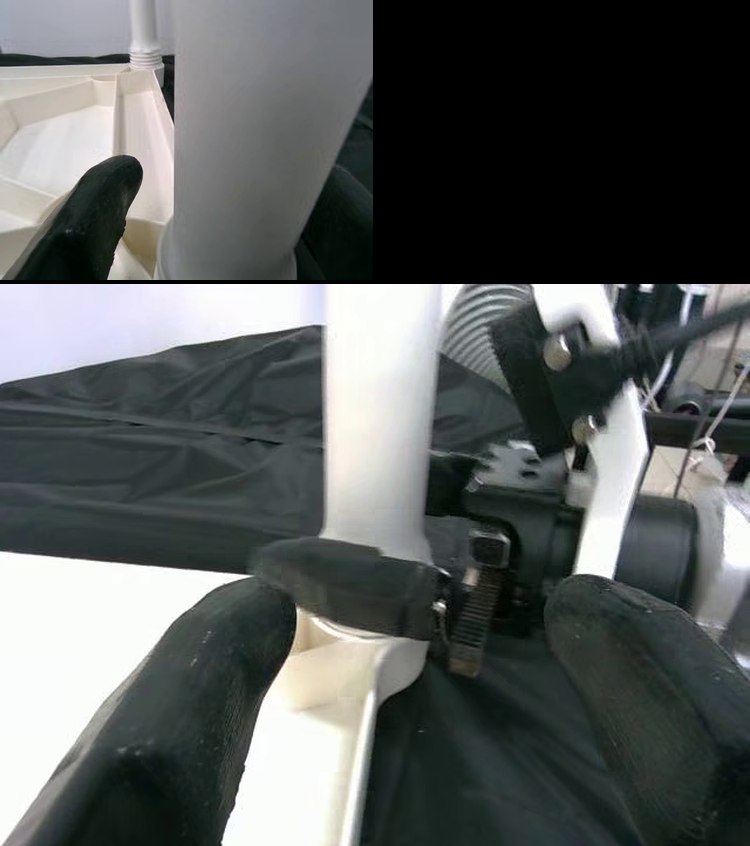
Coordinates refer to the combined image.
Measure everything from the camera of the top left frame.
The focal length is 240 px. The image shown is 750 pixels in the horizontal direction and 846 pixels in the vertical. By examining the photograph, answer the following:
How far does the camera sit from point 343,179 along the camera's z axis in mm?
67

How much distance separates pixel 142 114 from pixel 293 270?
0.26 meters

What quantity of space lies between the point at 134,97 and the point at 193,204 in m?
0.29

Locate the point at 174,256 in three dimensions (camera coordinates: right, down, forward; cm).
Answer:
(-0.4, 3.8, 7.5)

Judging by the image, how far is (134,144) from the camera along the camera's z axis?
0.810ft

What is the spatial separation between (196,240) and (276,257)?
0.92 inches

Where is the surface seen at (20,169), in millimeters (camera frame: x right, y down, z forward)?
(-153, 31, 216)

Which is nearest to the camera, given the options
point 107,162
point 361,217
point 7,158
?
point 361,217

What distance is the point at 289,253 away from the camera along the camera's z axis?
0.227 ft

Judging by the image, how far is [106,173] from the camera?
7.5cm

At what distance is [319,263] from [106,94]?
30.9 cm

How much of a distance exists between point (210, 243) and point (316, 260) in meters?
0.03

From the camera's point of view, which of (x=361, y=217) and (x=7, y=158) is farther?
(x=7, y=158)

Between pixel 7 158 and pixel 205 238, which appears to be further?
pixel 7 158

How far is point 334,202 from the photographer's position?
0.213 ft

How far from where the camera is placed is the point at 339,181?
6.7 cm

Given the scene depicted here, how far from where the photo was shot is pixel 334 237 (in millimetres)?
63

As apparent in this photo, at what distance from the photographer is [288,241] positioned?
65 mm

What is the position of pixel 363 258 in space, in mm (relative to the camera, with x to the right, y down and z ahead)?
(43, 30, 57)

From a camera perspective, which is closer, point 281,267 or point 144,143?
point 281,267

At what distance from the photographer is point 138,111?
0.31 metres

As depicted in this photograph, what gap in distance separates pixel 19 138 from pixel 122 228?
0.25 m

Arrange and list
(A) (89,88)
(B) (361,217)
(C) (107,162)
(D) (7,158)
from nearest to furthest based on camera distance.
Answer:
(B) (361,217) < (C) (107,162) < (D) (7,158) < (A) (89,88)
